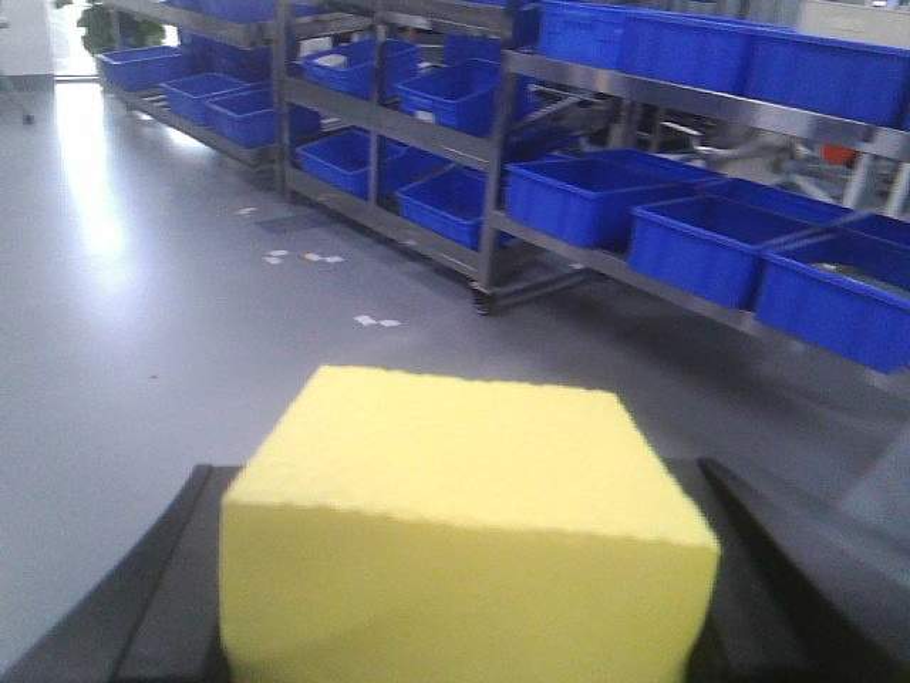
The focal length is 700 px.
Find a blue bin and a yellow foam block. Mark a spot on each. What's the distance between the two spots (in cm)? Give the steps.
Blue bin: pixel (855, 316), depth ≈ 147.9 cm
Yellow foam block: pixel (428, 530), depth ≈ 7.6 cm
Difference across the image ≈ 85.0 cm
Depth difference = 147.9 - 7.6 = 140.3 cm
Total distance = √(difference across the image² + depth difference²) = √(85.0² + 140.3²) = 164.0 cm
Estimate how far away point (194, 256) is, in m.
2.630
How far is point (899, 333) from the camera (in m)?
1.427
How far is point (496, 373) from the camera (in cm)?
208.9
